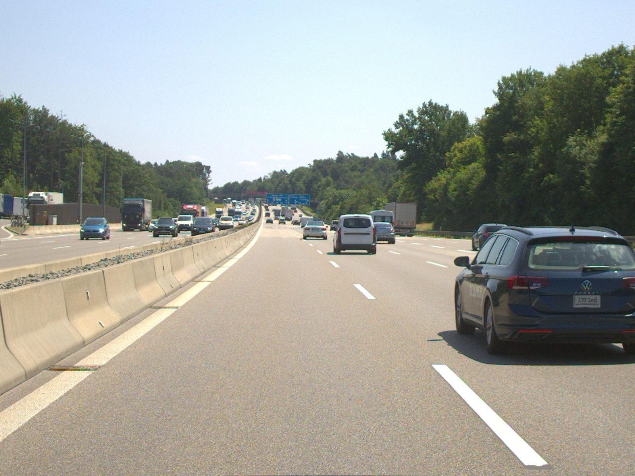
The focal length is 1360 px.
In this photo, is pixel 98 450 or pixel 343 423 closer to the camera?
pixel 98 450

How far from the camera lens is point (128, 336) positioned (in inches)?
702

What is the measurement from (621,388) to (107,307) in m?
8.14

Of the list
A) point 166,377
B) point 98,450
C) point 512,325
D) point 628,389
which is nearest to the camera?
point 98,450

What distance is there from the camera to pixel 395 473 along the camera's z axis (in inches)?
330

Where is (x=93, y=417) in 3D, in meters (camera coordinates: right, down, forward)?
(-1.75, 1.39, 10.60)

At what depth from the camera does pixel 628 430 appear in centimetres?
989

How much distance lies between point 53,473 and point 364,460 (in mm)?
1975

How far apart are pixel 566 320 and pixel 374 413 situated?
122 inches

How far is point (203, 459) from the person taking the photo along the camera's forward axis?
8.80m

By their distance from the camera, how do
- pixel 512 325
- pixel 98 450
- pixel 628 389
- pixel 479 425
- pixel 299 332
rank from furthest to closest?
pixel 299 332 → pixel 512 325 → pixel 628 389 → pixel 479 425 → pixel 98 450

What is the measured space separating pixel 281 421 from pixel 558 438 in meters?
2.17

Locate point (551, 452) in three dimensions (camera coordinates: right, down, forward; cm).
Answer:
(156, 142, 907)

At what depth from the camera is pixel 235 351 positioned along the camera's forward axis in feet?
52.4

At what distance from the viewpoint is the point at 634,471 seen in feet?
27.8

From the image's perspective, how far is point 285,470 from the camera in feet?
27.5

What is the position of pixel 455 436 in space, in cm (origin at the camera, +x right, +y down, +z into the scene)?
(98, 142, 975)

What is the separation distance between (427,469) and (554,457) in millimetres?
951

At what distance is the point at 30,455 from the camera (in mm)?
8813

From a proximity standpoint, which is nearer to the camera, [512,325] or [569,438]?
[569,438]

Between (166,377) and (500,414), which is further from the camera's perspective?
(166,377)

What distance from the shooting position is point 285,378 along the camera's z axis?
13.4m

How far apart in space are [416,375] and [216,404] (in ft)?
9.27
